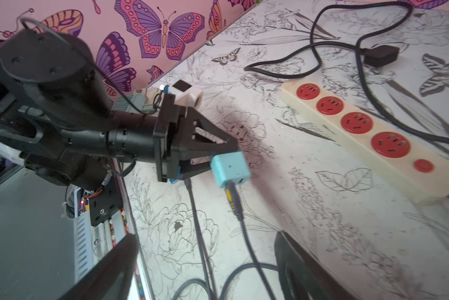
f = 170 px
(1) how much to move the arm left or right and up or down so it lines up with the black plug at <381, 55>
[m] A rough figure will do.
Solution: Right by 0.29m, up by 0.09m
(2) How far ahead, along the approach direction, is the cream power strip from the gripper fingers? [m] A rough figure will do.
Solution: 0.11m
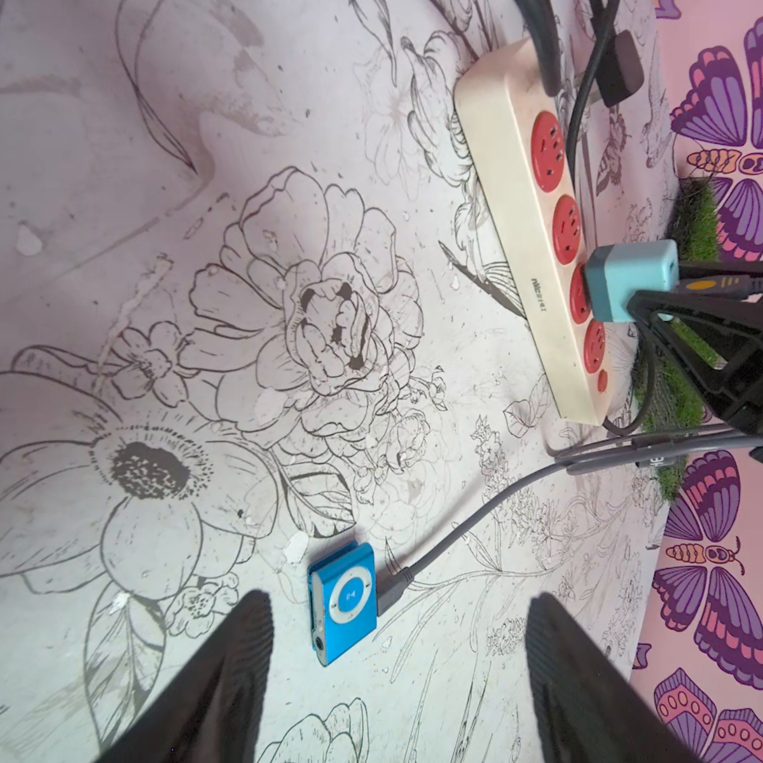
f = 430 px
(3) how much to move the arm left or right and up or down so it lines up with the cream power strip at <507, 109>
[m] A rough figure will do.
Solution: Right by 0.05m, up by 0.10m
(4) How far ahead, along the approach direction, is the cream power strip from the gripper fingers? [m] A rough figure will do.
Solution: 0.17m
